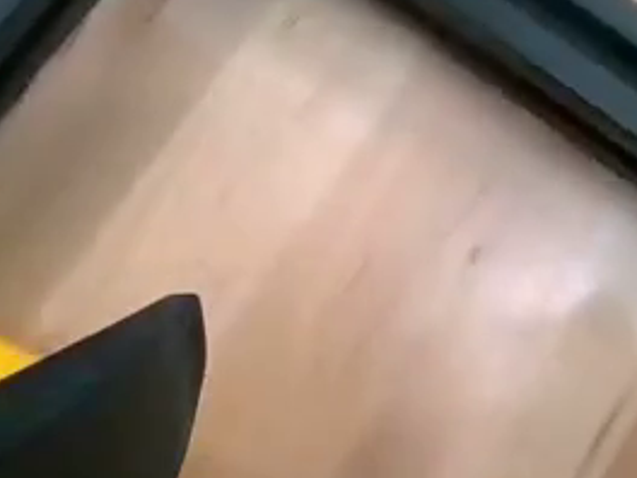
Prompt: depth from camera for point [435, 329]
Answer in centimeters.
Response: Looks like 14.2 cm.

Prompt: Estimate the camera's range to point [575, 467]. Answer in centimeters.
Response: I'd estimate 14.0 cm.

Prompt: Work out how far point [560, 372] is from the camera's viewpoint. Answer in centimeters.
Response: 14.1 cm from the camera.

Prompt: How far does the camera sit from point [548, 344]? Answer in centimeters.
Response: That's 14.2 cm.

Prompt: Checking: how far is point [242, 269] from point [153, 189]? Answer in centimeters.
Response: Just about 2.2 cm.

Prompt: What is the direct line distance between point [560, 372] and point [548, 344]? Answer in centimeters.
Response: Around 0.6 cm, point to point.

